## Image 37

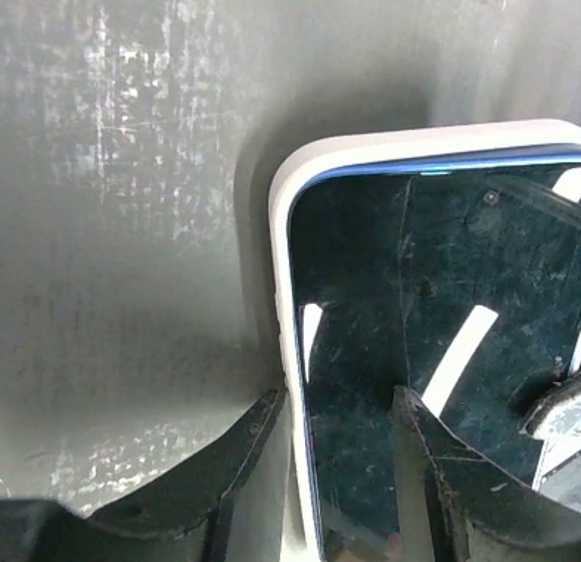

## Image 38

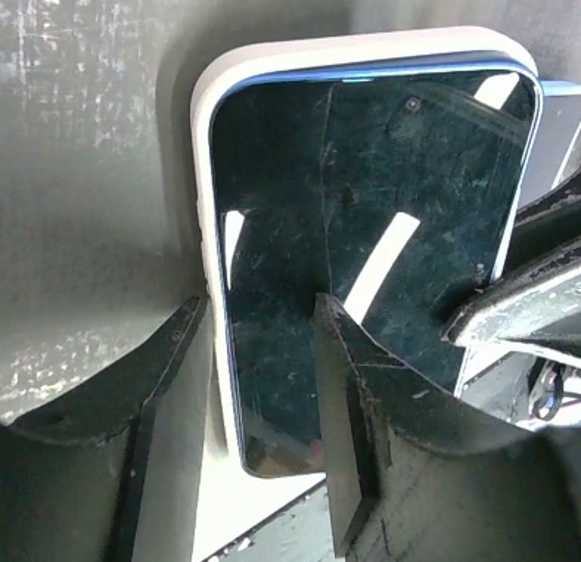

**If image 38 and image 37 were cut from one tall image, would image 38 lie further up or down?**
Down

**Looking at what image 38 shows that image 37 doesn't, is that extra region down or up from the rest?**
Down

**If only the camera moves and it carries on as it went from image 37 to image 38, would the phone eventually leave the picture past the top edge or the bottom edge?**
The top edge

